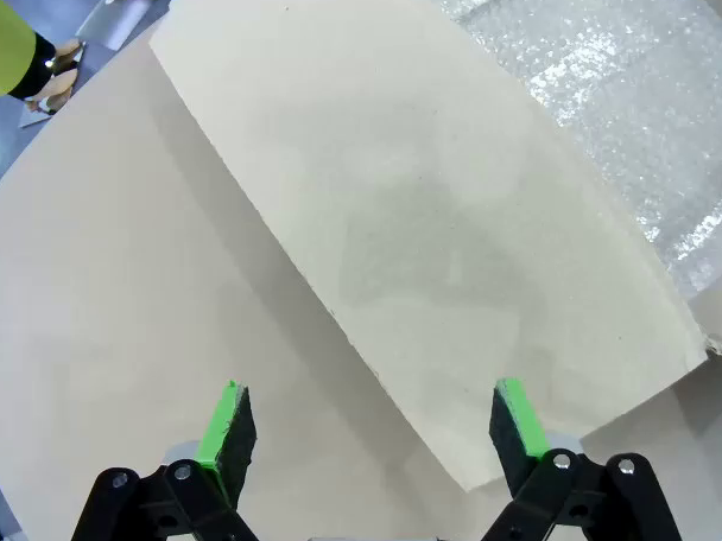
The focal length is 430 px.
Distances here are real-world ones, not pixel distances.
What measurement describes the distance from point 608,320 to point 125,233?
29.0 centimetres

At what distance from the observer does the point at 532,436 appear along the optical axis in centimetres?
10.2

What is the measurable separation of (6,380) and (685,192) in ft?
1.778

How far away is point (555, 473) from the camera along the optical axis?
0.284 ft

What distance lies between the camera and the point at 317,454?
23.7 centimetres

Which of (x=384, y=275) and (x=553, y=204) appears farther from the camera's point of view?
(x=384, y=275)

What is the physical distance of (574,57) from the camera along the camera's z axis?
9.33 inches

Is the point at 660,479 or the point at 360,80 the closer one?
the point at 360,80

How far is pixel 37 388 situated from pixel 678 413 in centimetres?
46.8

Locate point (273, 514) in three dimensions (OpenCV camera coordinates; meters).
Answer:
(-0.054, 0.153, 0.237)

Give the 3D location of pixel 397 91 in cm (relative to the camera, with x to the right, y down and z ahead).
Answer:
(1.5, -7.3, 16.6)

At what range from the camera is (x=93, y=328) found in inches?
10.48

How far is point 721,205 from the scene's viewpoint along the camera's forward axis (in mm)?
207

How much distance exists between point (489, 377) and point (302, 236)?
4.13 inches

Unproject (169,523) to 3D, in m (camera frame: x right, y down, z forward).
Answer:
(-0.049, 0.065, 0.089)

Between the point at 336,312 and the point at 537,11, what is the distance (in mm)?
245

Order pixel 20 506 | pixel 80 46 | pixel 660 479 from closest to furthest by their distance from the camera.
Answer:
pixel 660 479
pixel 20 506
pixel 80 46

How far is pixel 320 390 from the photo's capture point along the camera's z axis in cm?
24.1

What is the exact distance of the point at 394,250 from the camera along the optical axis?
0.587ft

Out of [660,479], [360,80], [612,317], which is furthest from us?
[660,479]

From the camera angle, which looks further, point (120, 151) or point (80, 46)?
point (80, 46)

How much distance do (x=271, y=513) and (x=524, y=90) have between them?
26.6cm

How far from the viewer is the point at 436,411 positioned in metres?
0.182
